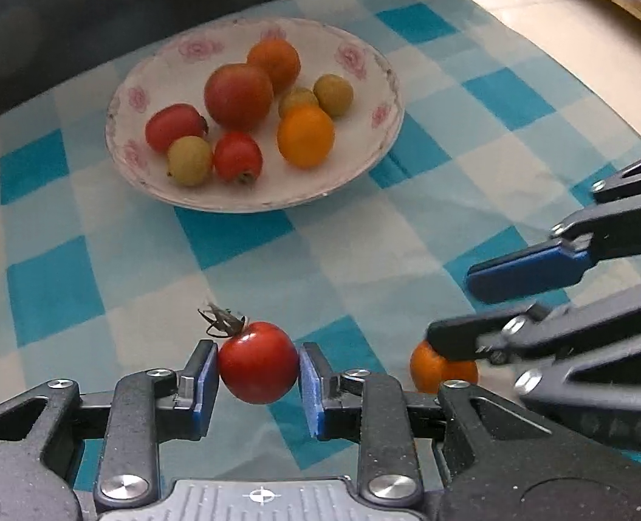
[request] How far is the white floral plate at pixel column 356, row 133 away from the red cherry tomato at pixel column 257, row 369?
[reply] approximately 0.170m
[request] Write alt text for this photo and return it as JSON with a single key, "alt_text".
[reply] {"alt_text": "A gripper's jaws on either side of a small tomato above a checked cloth, with a plate of fruit behind and a second gripper at the right."}
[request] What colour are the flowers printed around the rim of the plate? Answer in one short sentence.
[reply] The flowers on the rim are pink.
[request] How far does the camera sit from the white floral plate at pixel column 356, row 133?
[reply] approximately 0.262m
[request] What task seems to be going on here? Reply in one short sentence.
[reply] Robot grippers seem to be picking up small fruits and moving them to or from a plate.
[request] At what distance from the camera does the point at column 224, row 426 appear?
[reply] approximately 0.186m
